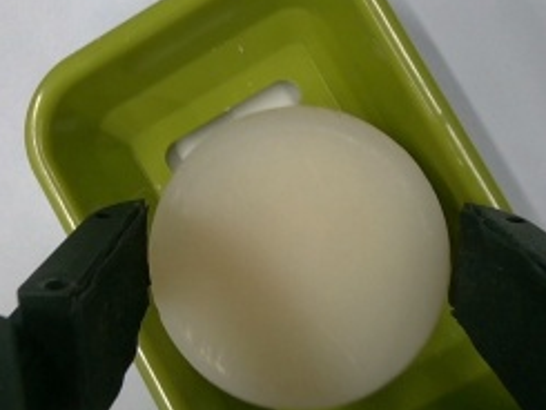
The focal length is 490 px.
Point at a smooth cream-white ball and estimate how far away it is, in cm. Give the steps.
Position in the image: (301, 259)
Edge pixels: (299, 108), (299, 408)
Size in the image = 408 - 108 = 300 px
Physical size ≈ 6.2 cm
Depth = focal length · physical size / size in the image = 490 · 6.2 / 300 = 10.1 cm
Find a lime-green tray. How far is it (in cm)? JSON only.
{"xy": [281, 18], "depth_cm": 12.9}
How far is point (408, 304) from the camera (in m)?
0.097
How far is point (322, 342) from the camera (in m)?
0.097
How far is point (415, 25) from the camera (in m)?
0.139
